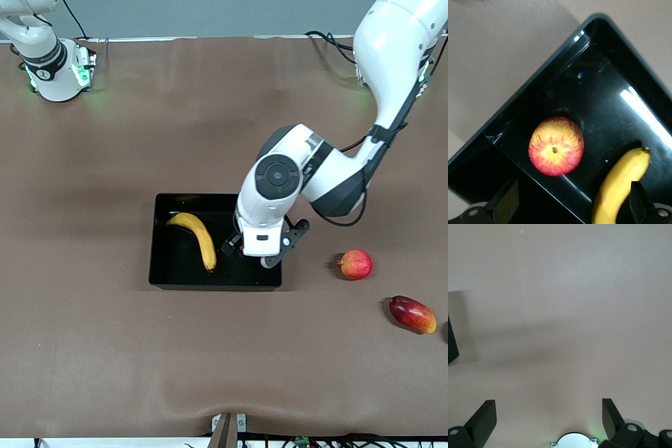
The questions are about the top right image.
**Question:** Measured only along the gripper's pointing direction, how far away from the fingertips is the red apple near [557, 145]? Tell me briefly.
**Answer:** 5.9 cm.

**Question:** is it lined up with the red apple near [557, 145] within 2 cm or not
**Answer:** No.

